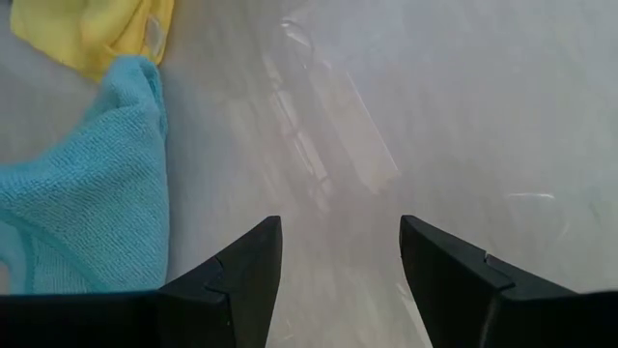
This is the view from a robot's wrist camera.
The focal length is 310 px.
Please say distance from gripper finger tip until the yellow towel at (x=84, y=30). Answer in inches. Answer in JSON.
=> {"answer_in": 8.9}
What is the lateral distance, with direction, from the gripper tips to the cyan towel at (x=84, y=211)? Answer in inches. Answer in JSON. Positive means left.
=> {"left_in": 5.2}
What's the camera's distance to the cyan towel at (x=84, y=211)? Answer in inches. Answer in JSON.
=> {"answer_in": 6.5}
